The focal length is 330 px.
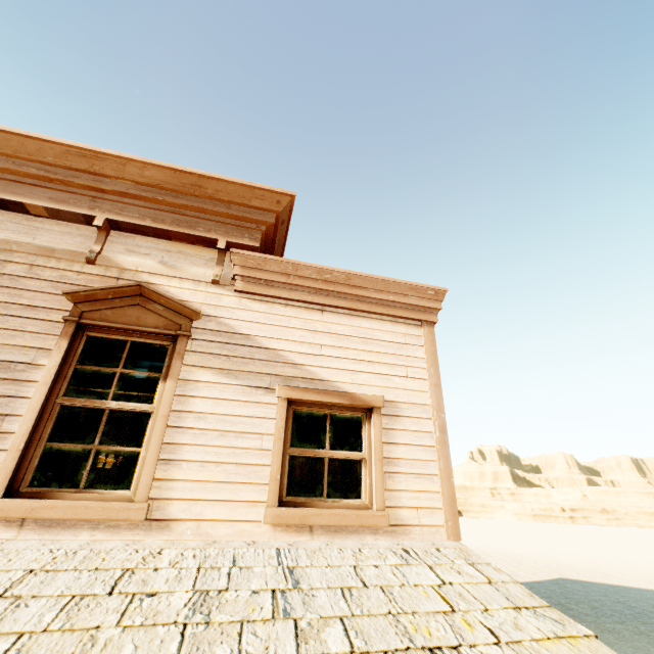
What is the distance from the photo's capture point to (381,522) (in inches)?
132

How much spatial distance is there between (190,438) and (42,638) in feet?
5.48

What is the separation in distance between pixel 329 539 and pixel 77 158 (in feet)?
16.6

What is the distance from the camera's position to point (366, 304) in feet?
14.7

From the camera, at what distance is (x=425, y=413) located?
4.05m

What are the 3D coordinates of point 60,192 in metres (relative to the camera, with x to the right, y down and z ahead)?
(-3.18, -1.60, 3.90)

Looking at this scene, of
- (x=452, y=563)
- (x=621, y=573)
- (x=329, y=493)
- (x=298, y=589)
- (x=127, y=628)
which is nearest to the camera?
(x=127, y=628)

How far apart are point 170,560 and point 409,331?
11.6ft

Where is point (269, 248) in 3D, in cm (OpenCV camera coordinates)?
(-85, -114, 479)

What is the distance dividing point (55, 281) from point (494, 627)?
5.04 meters

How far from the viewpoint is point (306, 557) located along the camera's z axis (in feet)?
9.27

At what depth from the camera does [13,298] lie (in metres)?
3.47

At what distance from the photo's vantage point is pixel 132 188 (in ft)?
13.1

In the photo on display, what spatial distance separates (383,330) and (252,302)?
1.77 meters

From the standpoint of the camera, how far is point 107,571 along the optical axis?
2.35 m

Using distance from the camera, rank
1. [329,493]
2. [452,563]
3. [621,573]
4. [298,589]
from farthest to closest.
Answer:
[621,573], [329,493], [452,563], [298,589]

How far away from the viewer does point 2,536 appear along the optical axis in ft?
8.73

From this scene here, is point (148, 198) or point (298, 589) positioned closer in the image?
point (298, 589)

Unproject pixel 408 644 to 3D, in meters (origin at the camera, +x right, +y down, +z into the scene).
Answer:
(0.47, 1.85, 1.91)

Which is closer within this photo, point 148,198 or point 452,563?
point 452,563

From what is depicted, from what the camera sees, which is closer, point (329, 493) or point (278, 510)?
point (278, 510)

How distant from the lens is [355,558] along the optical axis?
2.89m

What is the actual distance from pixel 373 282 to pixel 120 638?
13.1ft
